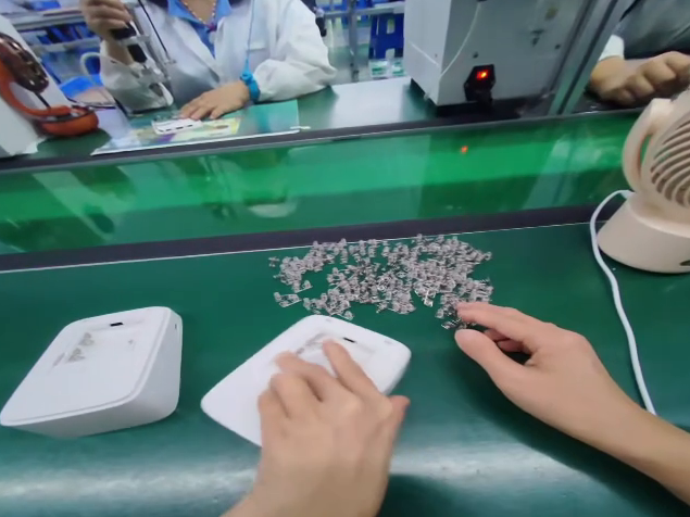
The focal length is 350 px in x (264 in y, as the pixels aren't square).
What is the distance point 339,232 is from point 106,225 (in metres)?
0.57

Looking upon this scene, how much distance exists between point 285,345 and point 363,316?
0.08 meters

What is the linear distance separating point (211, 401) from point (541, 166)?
2.614 feet

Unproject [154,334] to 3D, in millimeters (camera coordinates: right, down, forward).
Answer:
(-147, 78, 255)

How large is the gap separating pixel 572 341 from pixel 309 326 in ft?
0.55

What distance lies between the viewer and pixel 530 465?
18.6 cm

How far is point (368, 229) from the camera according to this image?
0.80 meters

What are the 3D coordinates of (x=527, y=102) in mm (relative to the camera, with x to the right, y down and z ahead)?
(297, -332, 649)

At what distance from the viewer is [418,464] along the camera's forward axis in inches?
7.31

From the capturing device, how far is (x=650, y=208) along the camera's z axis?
0.984 feet

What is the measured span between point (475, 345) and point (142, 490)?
0.800 feet

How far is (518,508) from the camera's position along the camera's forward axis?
0.17 metres

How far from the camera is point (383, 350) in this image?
0.24 meters

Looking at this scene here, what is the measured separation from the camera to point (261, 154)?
1172 millimetres

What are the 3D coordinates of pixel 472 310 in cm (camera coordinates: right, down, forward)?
(9.1, 5.0, 24.9)

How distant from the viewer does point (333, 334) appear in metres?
0.25

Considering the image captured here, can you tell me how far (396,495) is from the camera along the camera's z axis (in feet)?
0.56
